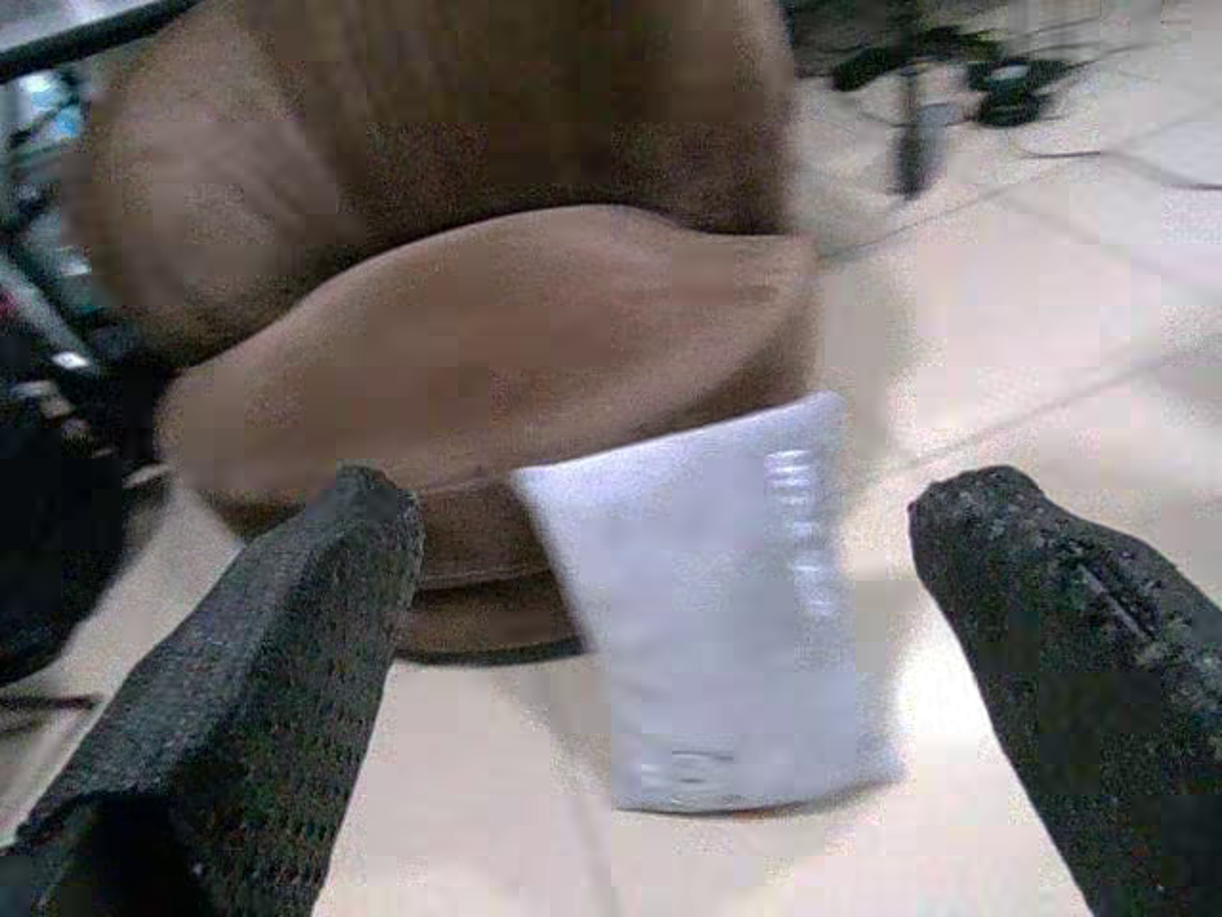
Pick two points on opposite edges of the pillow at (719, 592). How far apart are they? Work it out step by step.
Physical size ≈ 36.3 cm
Edges: (677, 434), (778, 806)
Size in pixels = √((778 − 677)² + (806 − 434)²) = 385 px
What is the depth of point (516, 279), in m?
0.865
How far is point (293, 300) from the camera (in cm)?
102.2
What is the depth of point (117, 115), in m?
0.908
